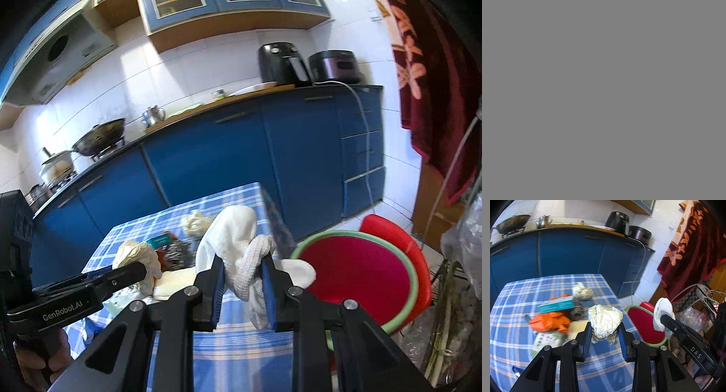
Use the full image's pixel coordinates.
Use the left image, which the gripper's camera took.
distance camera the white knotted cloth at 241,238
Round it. ~0.11 m
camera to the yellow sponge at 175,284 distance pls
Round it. ~0.25 m
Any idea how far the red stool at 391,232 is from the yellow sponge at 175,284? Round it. ~0.44 m
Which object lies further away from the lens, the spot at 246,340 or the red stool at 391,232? The red stool at 391,232
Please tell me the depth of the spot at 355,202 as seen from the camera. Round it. ~0.96 m
